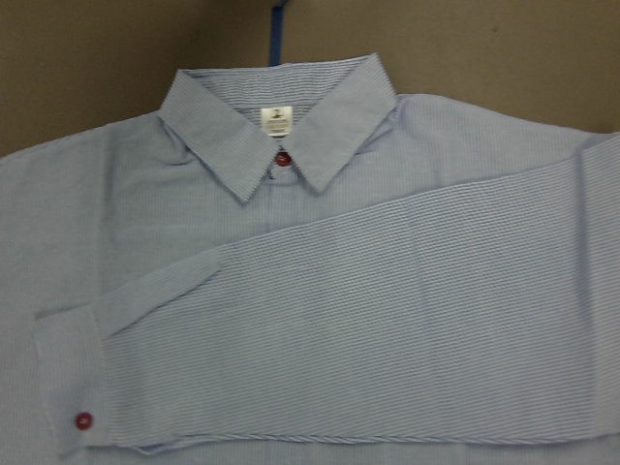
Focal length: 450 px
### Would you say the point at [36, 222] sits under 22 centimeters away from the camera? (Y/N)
N.

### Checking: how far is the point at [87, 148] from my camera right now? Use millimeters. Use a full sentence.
From the viewpoint of this photo, the point at [87, 148] is 381 millimeters away.

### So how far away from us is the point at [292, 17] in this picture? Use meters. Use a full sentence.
Along the camera's viewing axis, the point at [292, 17] is 0.400 meters out.

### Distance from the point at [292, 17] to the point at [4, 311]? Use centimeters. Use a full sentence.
A string stretched from the point at [4, 311] to the point at [292, 17] would measure 34.7 centimeters.

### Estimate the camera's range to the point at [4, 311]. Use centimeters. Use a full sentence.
The distance between the lens and the point at [4, 311] is 36.1 centimeters.

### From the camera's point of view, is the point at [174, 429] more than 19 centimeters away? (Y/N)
Y.

